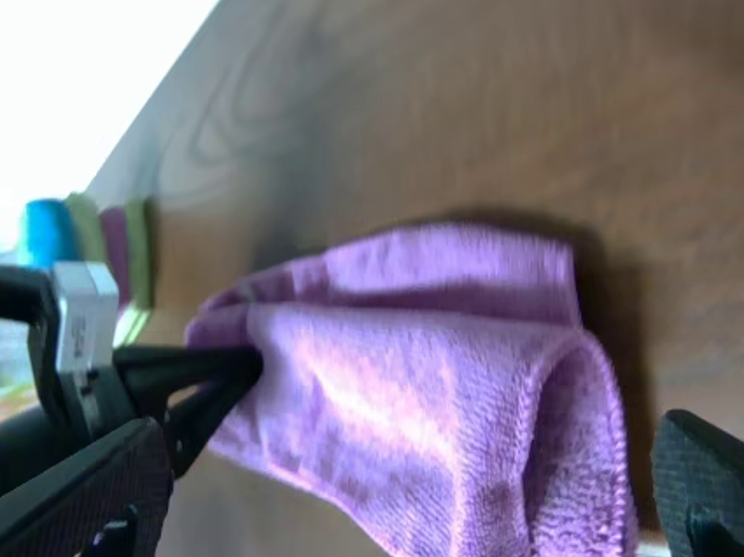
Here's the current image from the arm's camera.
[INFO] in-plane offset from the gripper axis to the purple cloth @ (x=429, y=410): Right by 1 cm; down by 5 cm.
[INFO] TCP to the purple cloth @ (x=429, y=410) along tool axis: 7 cm.
